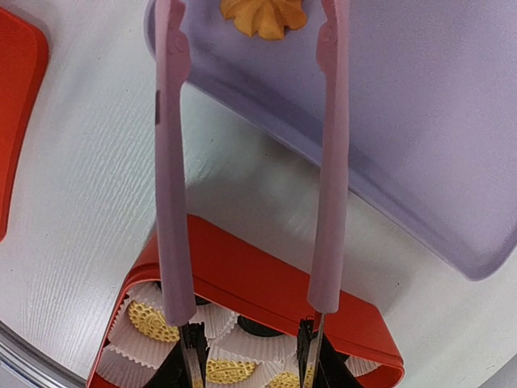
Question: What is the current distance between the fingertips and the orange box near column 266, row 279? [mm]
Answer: Roughly 51 millimeters

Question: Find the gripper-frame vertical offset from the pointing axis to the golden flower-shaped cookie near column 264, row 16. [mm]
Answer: 113 millimeters up

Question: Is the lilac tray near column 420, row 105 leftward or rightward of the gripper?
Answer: Right

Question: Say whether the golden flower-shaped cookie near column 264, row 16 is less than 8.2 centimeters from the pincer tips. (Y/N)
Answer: N

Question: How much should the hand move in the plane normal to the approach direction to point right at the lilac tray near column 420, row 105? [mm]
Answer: 98 millimeters right / 74 millimeters up

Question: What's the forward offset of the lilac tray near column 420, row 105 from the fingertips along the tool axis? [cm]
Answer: Roughly 8.1 centimeters

